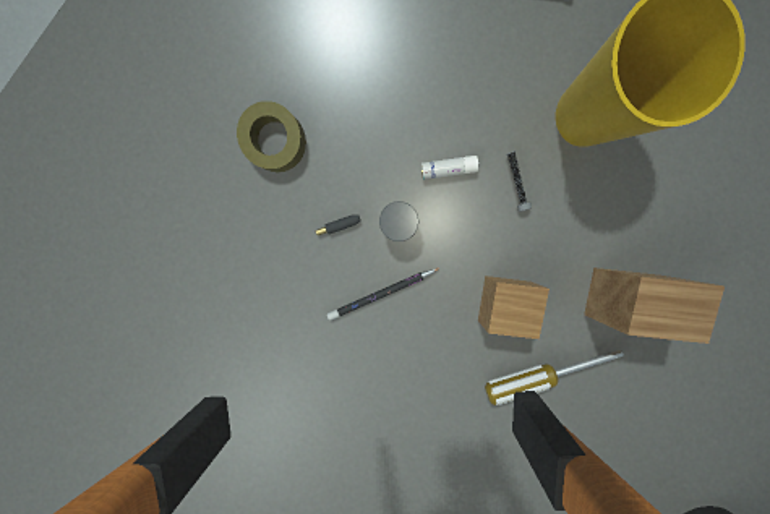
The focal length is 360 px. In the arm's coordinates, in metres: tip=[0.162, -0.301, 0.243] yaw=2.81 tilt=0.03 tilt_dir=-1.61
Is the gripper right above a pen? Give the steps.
Pen: at (380, 294)
Where the gripper would land: (391, 293)
Offset right in the image ~ -0.011 m
Offset up in the image ~ 0.001 m
Image right, in the arm's axes = (cos(yaw), sin(yaw)) = (cos(2.81), sin(2.81)) = (-0.946, 0.326)
Image up, in the arm's axes = (-sin(yaw), cos(yaw)) = (-0.326, -0.946)
Move = offset right * image right + offset up * image up = -0.011 * (-0.946, 0.326) + 0.001 * (-0.326, -0.946) = (0.010, -0.005) m
Goal = tip + move = (0.162, -0.301) + (0.010, -0.005) = (0.172, -0.306) m
Length of the move = sqrt(0.010**2 + (-0.005)**2) = 0.011 m
Lined up (within 0.02 m)? 0.011 < 0.02, so yes
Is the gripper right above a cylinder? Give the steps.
Cylinder: at (399, 221)
Where the gripper would land: (391, 293)
Offset right in the image ~ 0.009 m
Offset up in the image ~ 0.068 m
Image right, in the arm's axes = (cos(yaw), sin(yaw)) = (cos(2.81), sin(2.81)) = (-0.946, 0.326)
Image up, in the arm's axes = (-sin(yaw), cos(yaw)) = (-0.326, -0.946)
Move = offset right * image right + offset up * image up = 0.009 * (-0.946, 0.326) + 0.068 * (-0.326, -0.946) = (-0.031, -0.061) m
Goal = tip + move = (0.162, -0.301) + (-0.031, -0.061) = (0.131, -0.362) m
Length of the move = sqrt((-0.031)**2 + (-0.061)**2) = 0.068 m
Lined up (within 0.02 m)? 0.068 >= 0.02, so no
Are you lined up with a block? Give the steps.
Block: at (513, 307)
Where the gripper would land: (391, 293)
Offset right in the image ~ 0.106 m
Offset up in the image ~ -0.007 m
Image right, in the arm's axes = (cos(yaw), sin(yaw)) = (cos(2.81), sin(2.81)) = (-0.946, 0.326)
Image up, in the arm's axes = (-sin(yaw), cos(yaw)) = (-0.326, -0.946)
Move = offset right * image right + offset up * image up = 0.106 * (-0.946, 0.326) + (-0.007) * (-0.326, -0.946) = (-0.098, 0.041) m
Goal = tip + move = (0.162, -0.301) + (-0.098, 0.041) = (0.064, -0.260) m
Length of the move = sqrt((-0.098)**2 + 0.041**2) = 0.106 m
Lined up (within 0.02 m)? 0.106 >= 0.02, so no
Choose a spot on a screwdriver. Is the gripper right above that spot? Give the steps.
Screwdriver: at (537, 378)
Where the gripper would land: (391, 293)
Offset right in the image ~ 0.139 m
Offset up in the image ~ -0.082 m
Image right, in the arm's axes = (cos(yaw), sin(yaw)) = (cos(2.81), sin(2.81)) = (-0.946, 0.326)
Image up, in the arm's axes = (-sin(yaw), cos(yaw)) = (-0.326, -0.946)
Move = offset right * image right + offset up * image up = 0.139 * (-0.946, 0.326) + (-0.082) * (-0.326, -0.946) = (-0.105, 0.123) m
Goal = tip + move = (0.162, -0.301) + (-0.105, 0.123) = (0.057, -0.178) m
Length of the move = sqrt((-0.105)**2 + 0.123**2) = 0.162 m
Lined up (within 0.02 m)? 0.162 >= 0.02, so no
